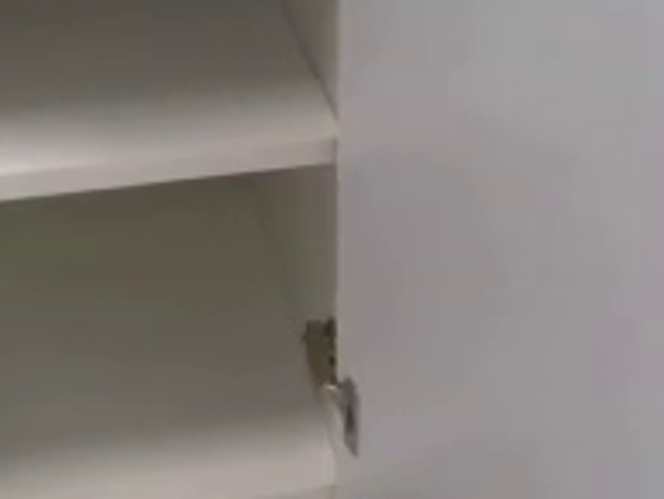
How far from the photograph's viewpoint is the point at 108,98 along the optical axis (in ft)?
2.295

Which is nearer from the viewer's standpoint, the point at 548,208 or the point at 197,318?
the point at 548,208

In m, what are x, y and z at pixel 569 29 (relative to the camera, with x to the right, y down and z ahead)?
(0.078, -0.073, 0.385)

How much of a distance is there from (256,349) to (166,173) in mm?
284

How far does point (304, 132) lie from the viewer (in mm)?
662

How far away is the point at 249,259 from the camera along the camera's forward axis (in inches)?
38.52

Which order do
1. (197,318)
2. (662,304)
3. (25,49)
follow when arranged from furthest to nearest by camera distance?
(197,318)
(25,49)
(662,304)

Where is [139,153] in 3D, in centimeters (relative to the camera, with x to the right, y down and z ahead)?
(-11.2, -5.4, 64.5)

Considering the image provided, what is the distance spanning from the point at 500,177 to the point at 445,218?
7.0 centimetres

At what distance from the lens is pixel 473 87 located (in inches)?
18.58

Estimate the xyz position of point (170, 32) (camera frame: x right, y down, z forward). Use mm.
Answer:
(-113, -146, 780)

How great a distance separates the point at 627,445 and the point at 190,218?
0.682 m

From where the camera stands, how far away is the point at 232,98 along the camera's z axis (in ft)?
2.291

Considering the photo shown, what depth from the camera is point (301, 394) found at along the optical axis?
868 millimetres

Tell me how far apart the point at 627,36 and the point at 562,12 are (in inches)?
1.73

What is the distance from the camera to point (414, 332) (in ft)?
1.955

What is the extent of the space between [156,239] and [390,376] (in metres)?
0.405

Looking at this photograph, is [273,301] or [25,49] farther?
[273,301]

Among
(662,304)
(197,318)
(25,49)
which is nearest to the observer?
(662,304)

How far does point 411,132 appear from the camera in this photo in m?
0.547

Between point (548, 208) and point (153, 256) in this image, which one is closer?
point (548, 208)

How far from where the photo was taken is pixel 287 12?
2.631ft

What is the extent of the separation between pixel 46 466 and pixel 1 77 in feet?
0.931
